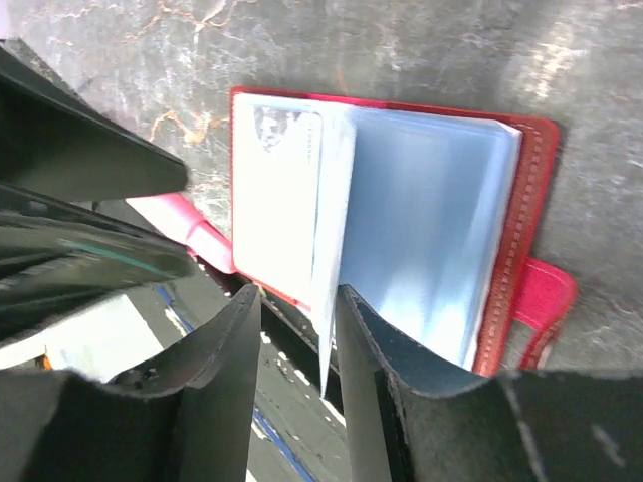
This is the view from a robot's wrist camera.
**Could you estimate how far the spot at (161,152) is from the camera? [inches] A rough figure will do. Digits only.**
7

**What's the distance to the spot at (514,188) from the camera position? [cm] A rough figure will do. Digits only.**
13

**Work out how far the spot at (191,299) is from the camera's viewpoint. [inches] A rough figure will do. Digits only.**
13

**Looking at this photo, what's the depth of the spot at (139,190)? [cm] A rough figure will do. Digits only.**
18

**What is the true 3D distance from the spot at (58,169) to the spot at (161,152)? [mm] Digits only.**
39

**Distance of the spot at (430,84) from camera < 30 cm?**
Yes.

